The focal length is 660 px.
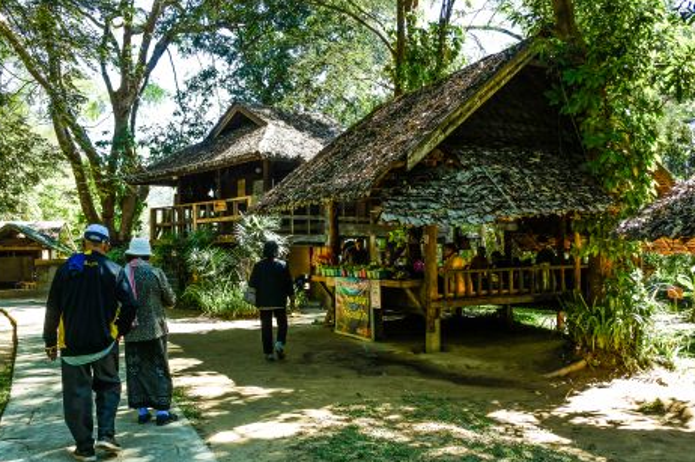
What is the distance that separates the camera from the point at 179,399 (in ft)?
23.8

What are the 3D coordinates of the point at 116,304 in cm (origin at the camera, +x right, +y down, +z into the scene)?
(-188, 60, 532)

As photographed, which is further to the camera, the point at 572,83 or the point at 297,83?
the point at 297,83

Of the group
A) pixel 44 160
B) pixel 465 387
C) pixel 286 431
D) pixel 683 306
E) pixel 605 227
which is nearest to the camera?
pixel 286 431

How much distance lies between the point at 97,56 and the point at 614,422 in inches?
347

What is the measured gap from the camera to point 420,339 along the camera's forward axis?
458 inches

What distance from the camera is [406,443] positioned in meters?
5.61

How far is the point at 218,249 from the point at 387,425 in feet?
43.7

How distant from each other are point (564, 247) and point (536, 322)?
2.75 m

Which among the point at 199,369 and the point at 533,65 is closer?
the point at 199,369

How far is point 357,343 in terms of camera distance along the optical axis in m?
11.3

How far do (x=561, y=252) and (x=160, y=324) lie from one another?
896 centimetres

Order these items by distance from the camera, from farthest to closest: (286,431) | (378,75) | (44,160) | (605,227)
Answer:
(378,75) → (44,160) → (605,227) → (286,431)

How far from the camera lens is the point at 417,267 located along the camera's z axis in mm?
10786

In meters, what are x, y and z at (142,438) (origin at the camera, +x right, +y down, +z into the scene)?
(-1.76, 1.78, 5.57)

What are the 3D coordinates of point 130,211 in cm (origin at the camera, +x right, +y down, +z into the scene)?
(-790, -71, 2380)

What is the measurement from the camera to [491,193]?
9.89m

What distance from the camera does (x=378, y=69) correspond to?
2560 centimetres

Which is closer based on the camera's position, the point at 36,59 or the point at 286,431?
the point at 286,431

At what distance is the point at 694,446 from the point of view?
19.9 feet

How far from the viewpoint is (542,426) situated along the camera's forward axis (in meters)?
6.64

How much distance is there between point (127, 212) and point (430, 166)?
1603cm

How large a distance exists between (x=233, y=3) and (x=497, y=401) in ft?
55.6
